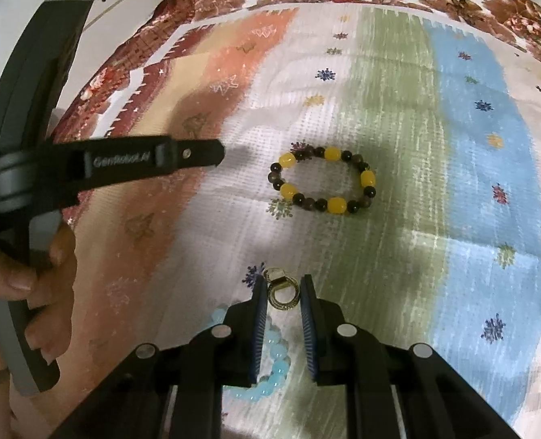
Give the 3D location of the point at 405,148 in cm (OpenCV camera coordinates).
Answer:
(11.7, -6.3, 18.6)

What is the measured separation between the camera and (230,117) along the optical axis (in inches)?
9.99

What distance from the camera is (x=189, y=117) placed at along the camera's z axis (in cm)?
27.5

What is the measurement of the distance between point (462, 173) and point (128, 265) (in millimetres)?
320

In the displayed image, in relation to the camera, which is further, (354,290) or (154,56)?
(154,56)

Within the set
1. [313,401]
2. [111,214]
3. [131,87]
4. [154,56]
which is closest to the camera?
[313,401]

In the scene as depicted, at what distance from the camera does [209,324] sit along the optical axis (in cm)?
17.4

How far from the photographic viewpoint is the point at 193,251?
203 millimetres

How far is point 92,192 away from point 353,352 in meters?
0.36

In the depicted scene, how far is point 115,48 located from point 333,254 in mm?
879

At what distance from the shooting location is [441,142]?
179 millimetres

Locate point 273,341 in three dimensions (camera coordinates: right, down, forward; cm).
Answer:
(0.2, 8.5, 15.9)

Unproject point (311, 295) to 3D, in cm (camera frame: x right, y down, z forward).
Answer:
(1.8, 3.3, 10.3)

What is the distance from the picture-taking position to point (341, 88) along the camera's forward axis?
0.758 ft

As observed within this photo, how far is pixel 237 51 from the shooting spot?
312 millimetres

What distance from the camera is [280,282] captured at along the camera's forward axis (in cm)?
13.0

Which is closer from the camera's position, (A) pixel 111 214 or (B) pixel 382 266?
(B) pixel 382 266

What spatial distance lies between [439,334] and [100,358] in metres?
0.30

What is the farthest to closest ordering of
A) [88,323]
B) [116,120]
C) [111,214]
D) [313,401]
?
[116,120] → [111,214] → [88,323] → [313,401]

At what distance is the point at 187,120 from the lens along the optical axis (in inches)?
10.77

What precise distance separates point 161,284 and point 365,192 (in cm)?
18.6

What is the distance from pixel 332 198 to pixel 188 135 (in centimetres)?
18.1

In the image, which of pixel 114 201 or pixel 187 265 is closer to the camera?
pixel 187 265
